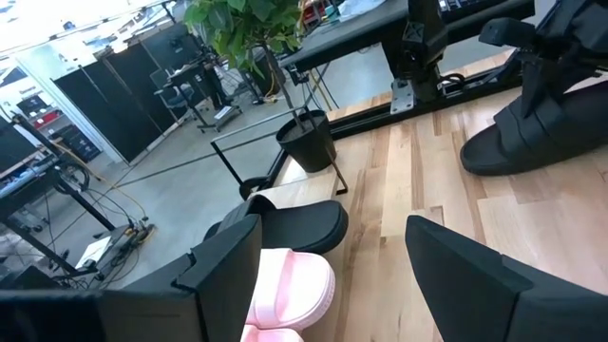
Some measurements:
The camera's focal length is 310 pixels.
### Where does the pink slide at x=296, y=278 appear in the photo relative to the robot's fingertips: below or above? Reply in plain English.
The pink slide at x=296, y=278 appears below the robot's fingertips in the photo.

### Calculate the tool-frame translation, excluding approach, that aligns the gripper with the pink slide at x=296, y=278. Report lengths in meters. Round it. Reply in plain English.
Aligning the claw with the pink slide at x=296, y=278 in the gripper's own frame takes 0.02 meters to the left and 0.19 meters down.

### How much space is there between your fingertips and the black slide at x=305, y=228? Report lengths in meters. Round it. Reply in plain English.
The straight-line distance between the gripper tips and the black slide at x=305, y=228 is 0.39 meters.

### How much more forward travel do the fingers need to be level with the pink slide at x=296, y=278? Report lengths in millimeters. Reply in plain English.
Moving straight along its axis, the tool tip reaches the level of the pink slide at x=296, y=278 after 208 millimeters.

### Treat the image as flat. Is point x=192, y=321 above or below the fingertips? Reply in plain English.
In the image, point x=192, y=321 is below the fingertips.

